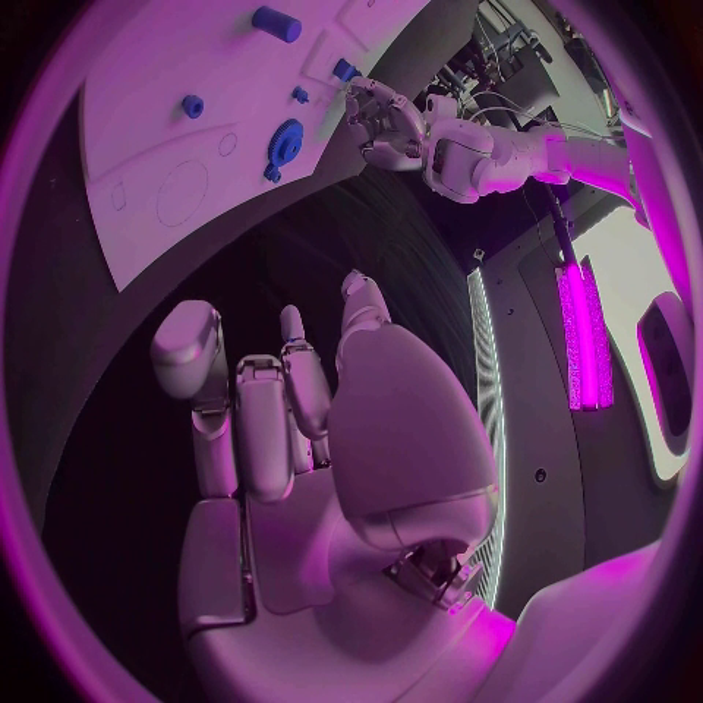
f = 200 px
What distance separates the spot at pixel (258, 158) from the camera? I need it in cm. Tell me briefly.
The z-distance from the camera to the spot at pixel (258, 158) is 18.5 centimetres.
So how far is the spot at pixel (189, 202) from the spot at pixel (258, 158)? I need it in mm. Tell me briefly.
Straight-line distance, the spot at pixel (189, 202) to the spot at pixel (258, 158): 96 millimetres.
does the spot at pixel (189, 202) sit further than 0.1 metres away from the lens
yes
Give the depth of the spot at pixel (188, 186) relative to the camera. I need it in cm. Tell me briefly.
The distance from the camera to the spot at pixel (188, 186) is 12.7 centimetres.
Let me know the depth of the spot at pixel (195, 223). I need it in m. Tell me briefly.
From the viewpoint of this photo, the spot at pixel (195, 223) is 0.169 metres away.
